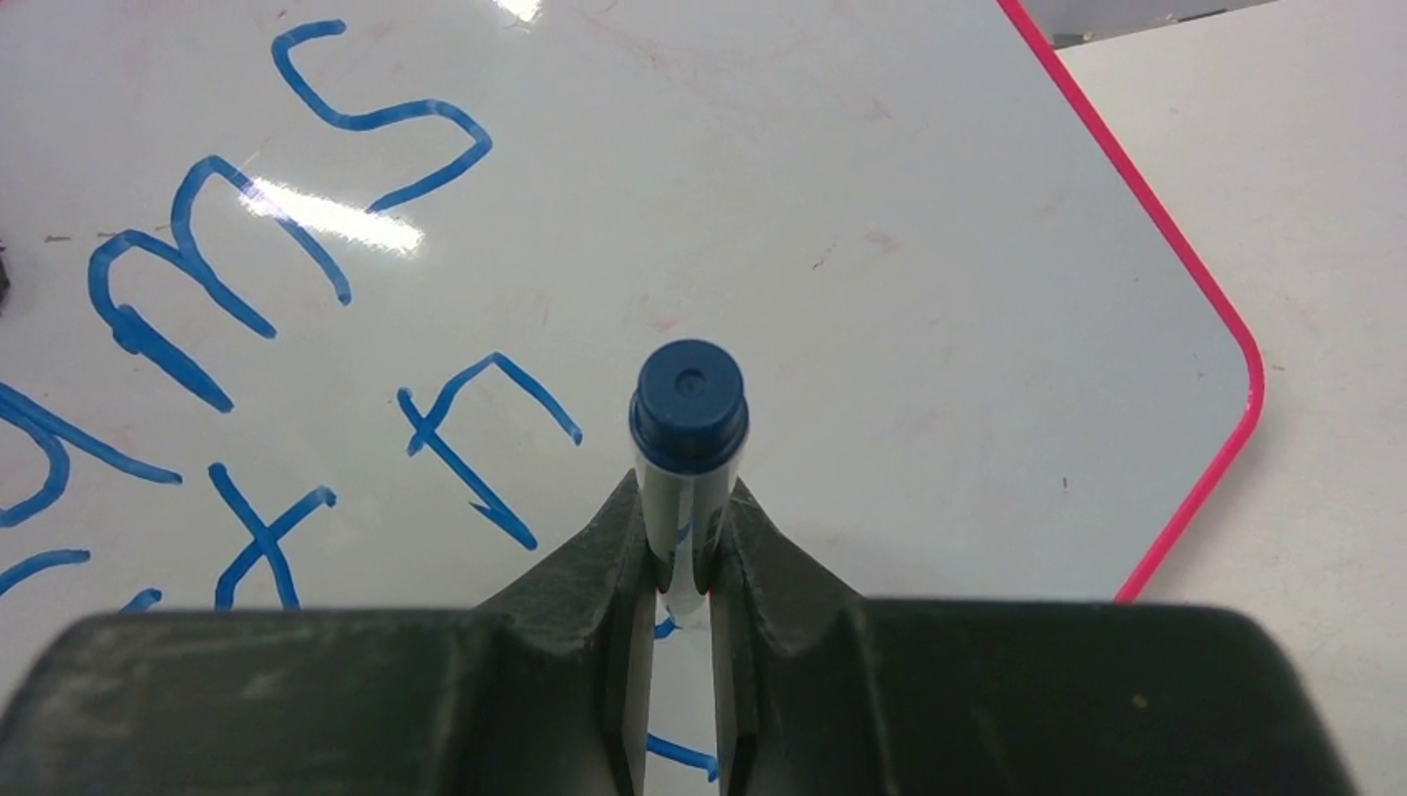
Could you tell me the width of the blue cap? Use a full sentence.

The blue cap measures 1.2 centimetres across.

Estimate the distance between the camera and the blue cap. Use a full sentence.

The blue cap has a depth from the camera of 7.1 centimetres.

